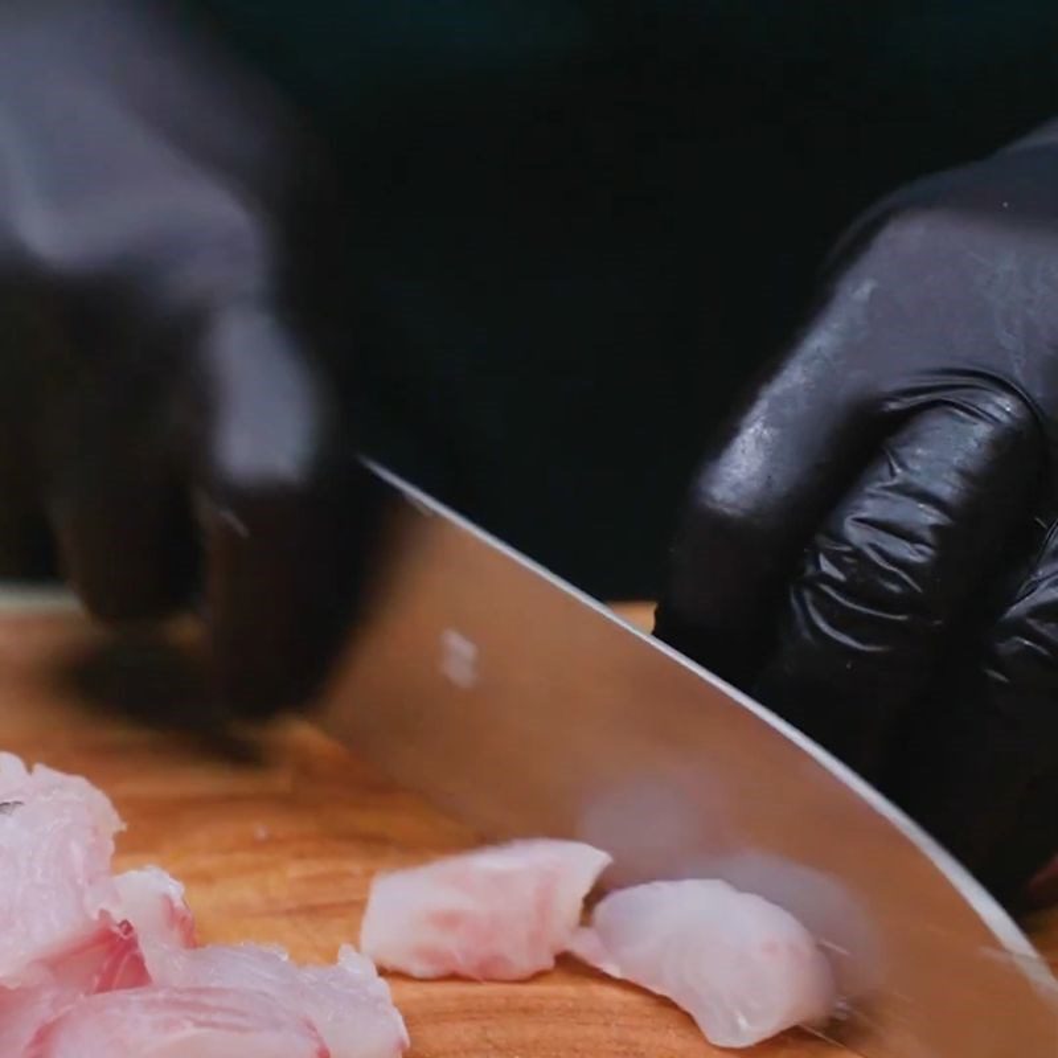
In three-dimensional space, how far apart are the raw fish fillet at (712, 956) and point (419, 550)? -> 80 mm
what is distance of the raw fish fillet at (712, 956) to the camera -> 359 mm
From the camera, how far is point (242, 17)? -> 462 mm
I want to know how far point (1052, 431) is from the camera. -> 361 mm
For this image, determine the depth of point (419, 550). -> 391 mm
